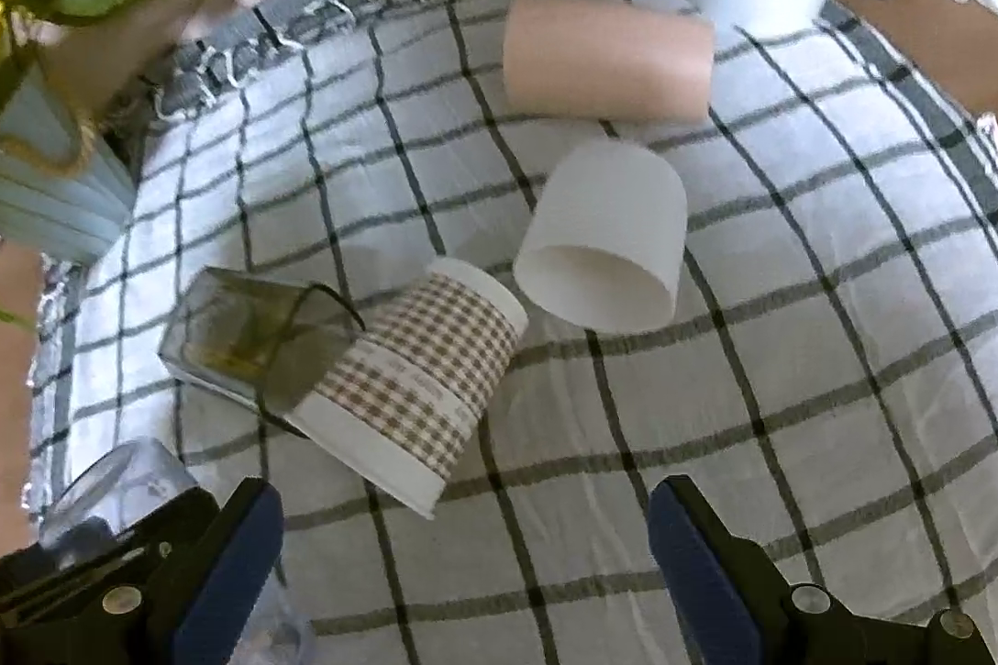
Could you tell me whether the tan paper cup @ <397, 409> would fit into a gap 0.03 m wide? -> Nope.
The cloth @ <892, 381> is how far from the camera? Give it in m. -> 0.194 m.
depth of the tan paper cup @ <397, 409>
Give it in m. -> 0.197 m.
